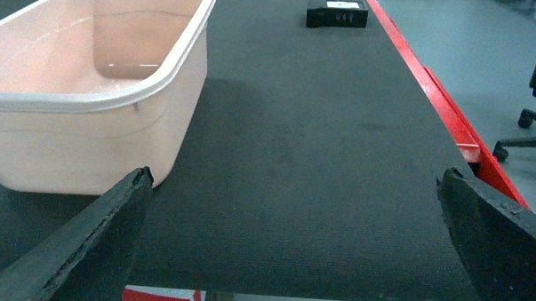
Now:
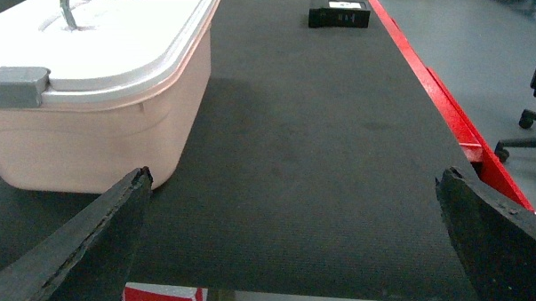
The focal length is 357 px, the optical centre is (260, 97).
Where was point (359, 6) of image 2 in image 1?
[357, 6]
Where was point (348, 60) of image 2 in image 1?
[346, 60]
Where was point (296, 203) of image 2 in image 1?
[292, 205]
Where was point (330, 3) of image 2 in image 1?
[328, 3]
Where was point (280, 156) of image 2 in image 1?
[277, 157]
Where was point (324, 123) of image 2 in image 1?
[321, 124]
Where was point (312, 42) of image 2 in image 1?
[310, 42]
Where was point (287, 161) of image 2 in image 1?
[284, 162]
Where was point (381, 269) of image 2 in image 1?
[378, 271]
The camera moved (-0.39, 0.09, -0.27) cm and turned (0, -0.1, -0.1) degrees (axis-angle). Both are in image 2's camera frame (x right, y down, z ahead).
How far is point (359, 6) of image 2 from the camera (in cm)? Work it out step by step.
In image 1: (357, 6)
Lens distortion: small
Corrected for the turn = (357, 6) rotated by (0, 0.1, 0.1) degrees = (358, 6)
Disparity in x = 358 - 359 = -1 px, too small to triangulate
Depth ~ 82.4 cm
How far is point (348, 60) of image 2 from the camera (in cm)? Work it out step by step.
In image 1: (346, 60)
Lens distortion: small
Corrected for the turn = (346, 60) rotated by (0, 0.1, 0.1) degrees = (347, 60)
Disparity in x = 347 - 348 = -1 px, too small to triangulate
Depth ~ 67.2 cm
